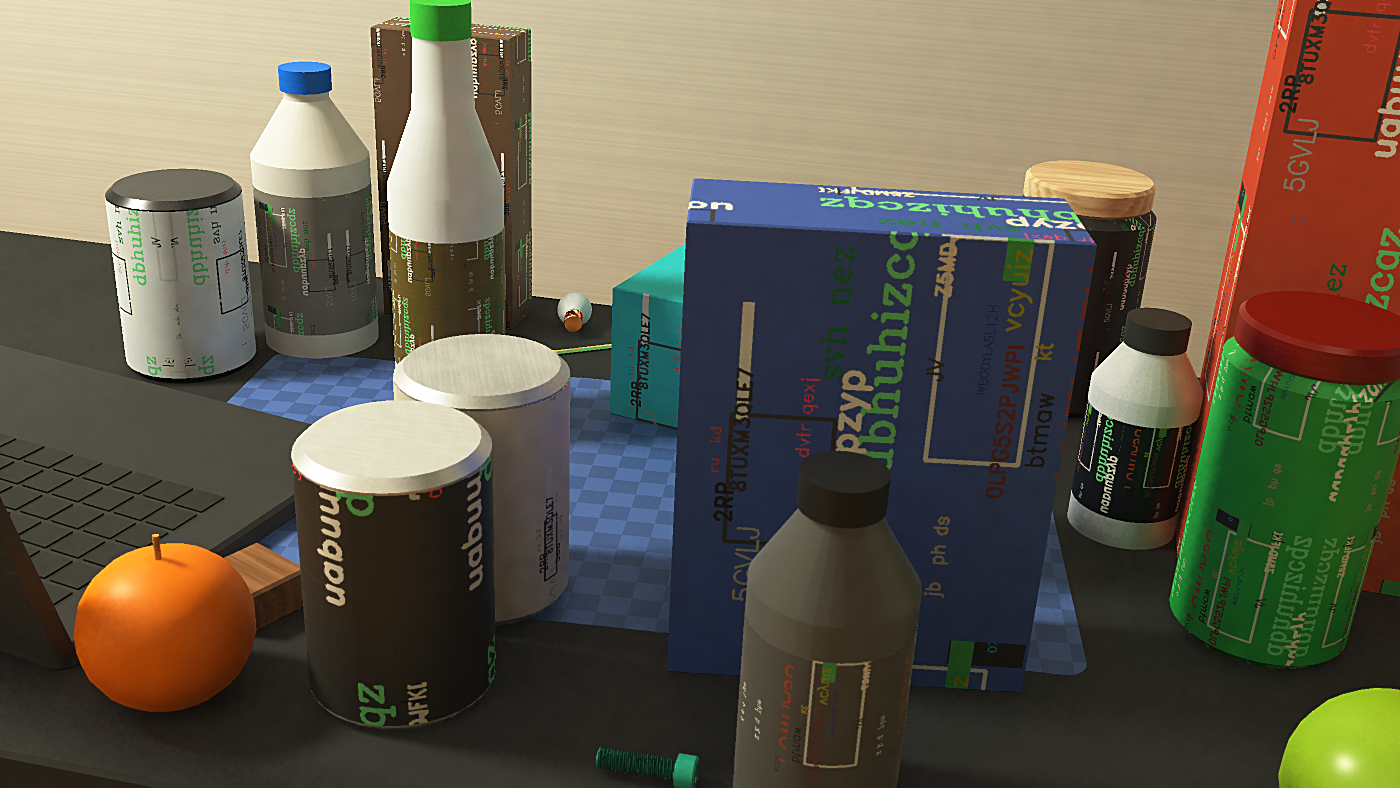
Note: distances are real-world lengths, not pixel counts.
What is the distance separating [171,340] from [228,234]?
6.9cm

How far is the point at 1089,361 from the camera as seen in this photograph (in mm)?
821

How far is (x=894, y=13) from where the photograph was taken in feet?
3.48

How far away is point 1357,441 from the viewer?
56.3 centimetres

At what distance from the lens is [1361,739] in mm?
471

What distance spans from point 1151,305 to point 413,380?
70.6 cm

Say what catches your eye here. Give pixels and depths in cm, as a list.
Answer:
- can (182, 274): 80.0 cm
- box (888, 375): 53.3 cm

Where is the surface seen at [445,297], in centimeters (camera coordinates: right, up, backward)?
(-13.2, 5.0, -73.7)

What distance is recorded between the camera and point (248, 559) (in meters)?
0.62

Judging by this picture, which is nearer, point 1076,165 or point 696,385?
point 696,385

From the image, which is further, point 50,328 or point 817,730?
point 50,328

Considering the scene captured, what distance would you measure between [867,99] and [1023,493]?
1.970 ft

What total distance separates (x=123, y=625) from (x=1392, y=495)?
548 millimetres

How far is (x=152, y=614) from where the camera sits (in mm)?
523

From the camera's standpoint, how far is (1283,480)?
57.6 cm

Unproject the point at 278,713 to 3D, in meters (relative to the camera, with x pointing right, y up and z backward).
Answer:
(-0.165, -0.125, -0.556)

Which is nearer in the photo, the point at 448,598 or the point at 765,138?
the point at 448,598

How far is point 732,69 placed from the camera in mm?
1104
